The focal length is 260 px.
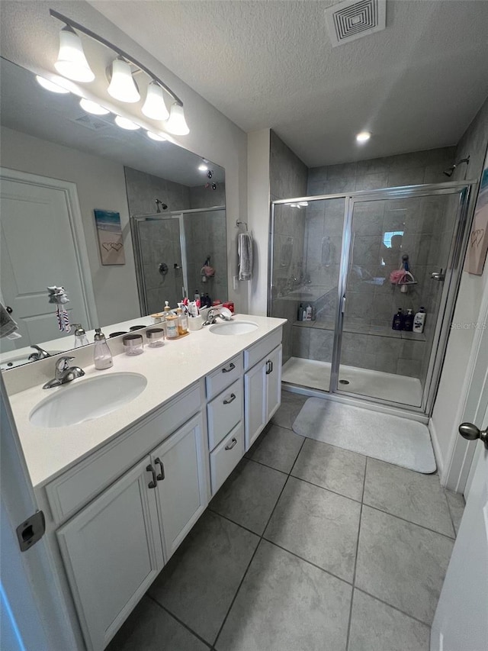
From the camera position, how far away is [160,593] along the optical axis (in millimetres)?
1111

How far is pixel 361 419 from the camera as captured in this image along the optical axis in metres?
2.28

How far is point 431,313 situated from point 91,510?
3.02 meters

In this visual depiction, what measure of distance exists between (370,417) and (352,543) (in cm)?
118

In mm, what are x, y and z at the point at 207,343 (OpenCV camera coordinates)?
(-222, 110, 1554)

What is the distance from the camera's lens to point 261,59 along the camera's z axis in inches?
58.0

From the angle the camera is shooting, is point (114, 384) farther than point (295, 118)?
No

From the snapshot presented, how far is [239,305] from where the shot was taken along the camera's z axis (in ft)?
8.19

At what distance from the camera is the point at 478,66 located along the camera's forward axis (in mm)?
1483

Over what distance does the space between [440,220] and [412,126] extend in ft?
2.82

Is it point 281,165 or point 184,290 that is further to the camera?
point 281,165

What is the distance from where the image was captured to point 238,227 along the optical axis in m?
2.33

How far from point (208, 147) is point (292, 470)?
2360 mm

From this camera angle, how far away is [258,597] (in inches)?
43.0

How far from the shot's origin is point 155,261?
1.64m

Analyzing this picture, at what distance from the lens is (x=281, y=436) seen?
2.07 metres

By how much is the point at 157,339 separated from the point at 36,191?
0.85 m

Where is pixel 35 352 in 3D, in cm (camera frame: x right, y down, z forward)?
(-88, 12, 109)

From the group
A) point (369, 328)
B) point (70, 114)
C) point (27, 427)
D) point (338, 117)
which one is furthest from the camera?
point (369, 328)

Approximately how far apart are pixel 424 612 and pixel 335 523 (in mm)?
428

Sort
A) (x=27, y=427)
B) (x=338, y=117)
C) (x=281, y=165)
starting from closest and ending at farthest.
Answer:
(x=27, y=427), (x=338, y=117), (x=281, y=165)

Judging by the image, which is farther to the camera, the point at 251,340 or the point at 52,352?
the point at 251,340

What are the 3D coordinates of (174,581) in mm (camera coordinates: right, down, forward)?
(-307, 1135, 1151)
